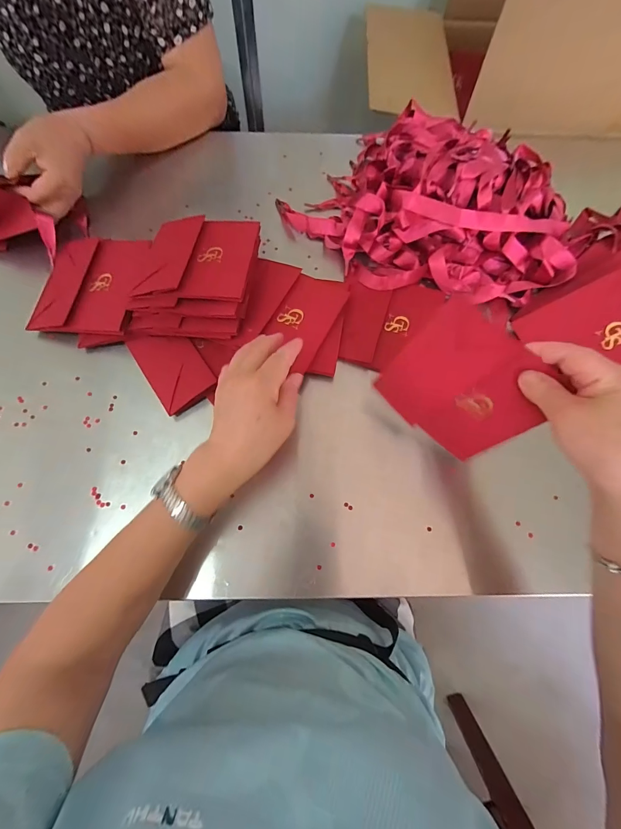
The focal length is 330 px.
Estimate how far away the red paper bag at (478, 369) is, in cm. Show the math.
Edge pixels: (422, 327), (539, 425)
True span ≈ 14.9 cm
Span in pixels = √((539 − 422)² + (425 − 327)²) = 153 px
Depth = focal length × true span ÷ span in pixels = 330 × 14.9 ÷ 153 = 32.1 cm
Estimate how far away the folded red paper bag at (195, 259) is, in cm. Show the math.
Edge pixels: (132, 296), (258, 223)
True span ≈ 18.3 cm
Span in pixels = √((258 − 132)² + (296 − 223)²) = 146 px
Depth = focal length × true span ÷ span in pixels = 330 × 18.3 ÷ 146 = 41.4 cm
